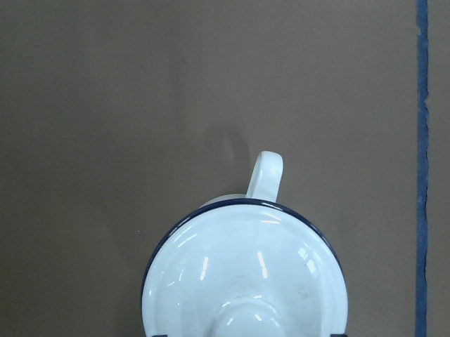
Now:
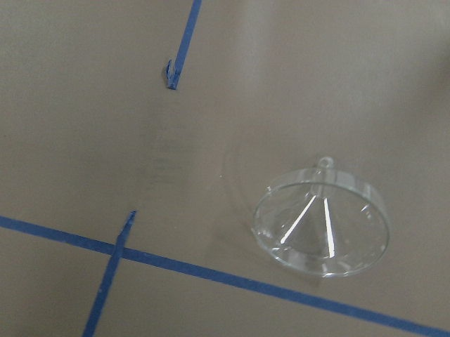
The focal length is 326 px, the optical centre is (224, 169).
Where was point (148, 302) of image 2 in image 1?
out of view
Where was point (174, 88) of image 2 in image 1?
out of view
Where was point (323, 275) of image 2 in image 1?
out of view
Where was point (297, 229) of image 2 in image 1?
out of view
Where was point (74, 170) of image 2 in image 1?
out of view
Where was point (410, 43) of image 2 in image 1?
out of view
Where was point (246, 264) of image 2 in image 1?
out of view
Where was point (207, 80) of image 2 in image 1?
out of view
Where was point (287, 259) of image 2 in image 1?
out of view
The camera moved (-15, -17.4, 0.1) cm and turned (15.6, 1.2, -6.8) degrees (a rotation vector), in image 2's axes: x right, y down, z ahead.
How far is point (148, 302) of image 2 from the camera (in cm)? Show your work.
In image 1: out of view, so can't triangulate
Depth by eye ≈ 28.7 cm
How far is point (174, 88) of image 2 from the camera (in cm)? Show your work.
In image 1: out of view, so can't triangulate
Depth by eye ≈ 33.7 cm
